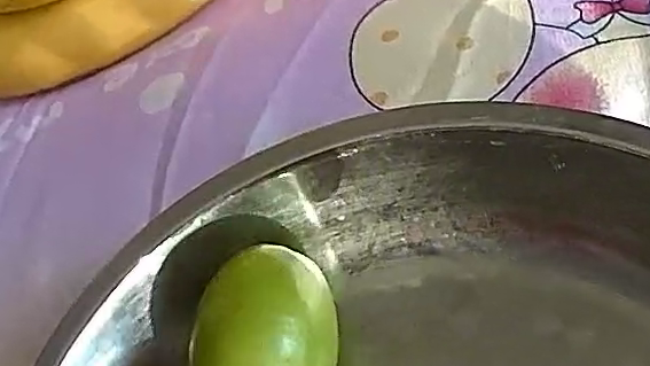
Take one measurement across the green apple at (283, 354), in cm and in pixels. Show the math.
True size ~ 3.6 cm
Endpoints: (190, 354), (337, 354)
Apparent size = 337 - 190 = 147 px
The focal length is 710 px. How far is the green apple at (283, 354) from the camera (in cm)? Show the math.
Depth = focal length * true size / apparent size = 710 * 3.6 / 147 = 17.4 cm
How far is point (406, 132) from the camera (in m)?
0.176
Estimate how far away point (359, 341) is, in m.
0.188
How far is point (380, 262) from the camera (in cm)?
19.1
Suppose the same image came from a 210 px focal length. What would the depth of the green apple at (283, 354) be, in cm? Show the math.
Depth = focal length * true size / apparent size = 210 * 3.6 / 147 = 5.1 cm
